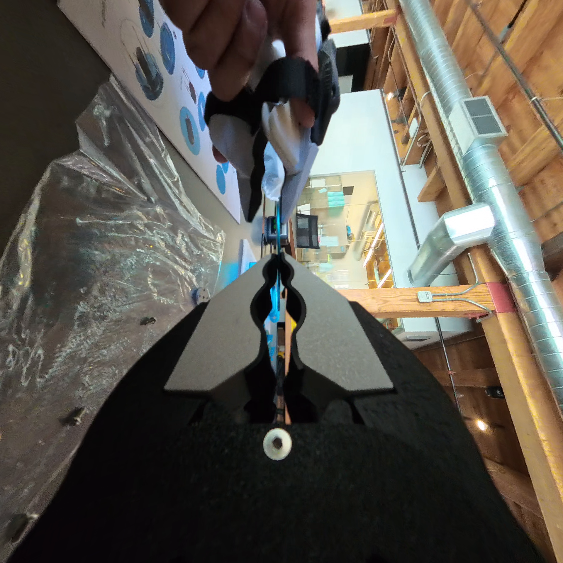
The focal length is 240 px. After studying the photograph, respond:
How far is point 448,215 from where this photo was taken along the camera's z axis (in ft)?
8.808

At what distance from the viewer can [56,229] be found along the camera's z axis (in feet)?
0.344

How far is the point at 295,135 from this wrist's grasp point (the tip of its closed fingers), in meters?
0.091

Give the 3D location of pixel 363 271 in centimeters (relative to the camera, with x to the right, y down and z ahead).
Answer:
(160.5, -19.7, 460.9)

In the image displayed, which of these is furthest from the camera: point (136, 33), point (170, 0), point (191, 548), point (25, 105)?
point (136, 33)

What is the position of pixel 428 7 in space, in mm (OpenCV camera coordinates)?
(2302, -4286, 3698)

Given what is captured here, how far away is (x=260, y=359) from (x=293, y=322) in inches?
48.63

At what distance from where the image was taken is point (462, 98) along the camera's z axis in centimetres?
280.4

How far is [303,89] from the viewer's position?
0.154 m

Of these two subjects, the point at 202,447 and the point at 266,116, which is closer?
the point at 202,447

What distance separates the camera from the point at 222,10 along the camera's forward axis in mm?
121

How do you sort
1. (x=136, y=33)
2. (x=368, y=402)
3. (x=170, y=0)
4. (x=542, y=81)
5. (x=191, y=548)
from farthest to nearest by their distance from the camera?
(x=542, y=81), (x=136, y=33), (x=170, y=0), (x=368, y=402), (x=191, y=548)

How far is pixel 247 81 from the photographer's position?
0.535ft

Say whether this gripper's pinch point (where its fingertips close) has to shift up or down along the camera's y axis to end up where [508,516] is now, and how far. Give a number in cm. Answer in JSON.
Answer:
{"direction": "down", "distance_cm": 5.8}

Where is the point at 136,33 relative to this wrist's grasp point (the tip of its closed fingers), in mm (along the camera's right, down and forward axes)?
(-97, -152, 7)

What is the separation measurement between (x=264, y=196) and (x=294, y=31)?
49.3 centimetres

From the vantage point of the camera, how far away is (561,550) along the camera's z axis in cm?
186.3

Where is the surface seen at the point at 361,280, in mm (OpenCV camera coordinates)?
(1554, -20, 4560)

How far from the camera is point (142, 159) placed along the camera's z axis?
0.161 metres

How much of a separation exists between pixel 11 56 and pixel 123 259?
89 mm

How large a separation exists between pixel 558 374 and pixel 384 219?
137.26 inches

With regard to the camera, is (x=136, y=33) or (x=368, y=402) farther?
(x=136, y=33)

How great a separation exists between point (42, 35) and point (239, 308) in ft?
0.478

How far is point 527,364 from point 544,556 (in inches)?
97.78

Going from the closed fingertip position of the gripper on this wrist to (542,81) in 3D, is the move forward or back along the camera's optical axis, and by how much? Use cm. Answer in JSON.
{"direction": "forward", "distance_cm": 235.5}

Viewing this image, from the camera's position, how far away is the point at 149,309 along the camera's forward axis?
163 mm

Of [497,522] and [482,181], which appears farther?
[482,181]
